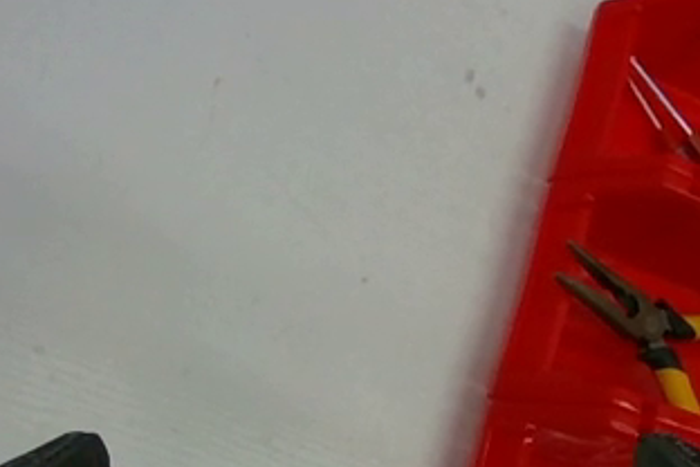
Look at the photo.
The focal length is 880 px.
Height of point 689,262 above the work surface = 30 mm
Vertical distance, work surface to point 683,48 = 30 mm
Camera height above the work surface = 398 mm
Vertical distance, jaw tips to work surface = 254 mm
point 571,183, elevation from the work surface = 37 mm
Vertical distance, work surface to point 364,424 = 0 mm
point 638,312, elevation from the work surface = 43 mm
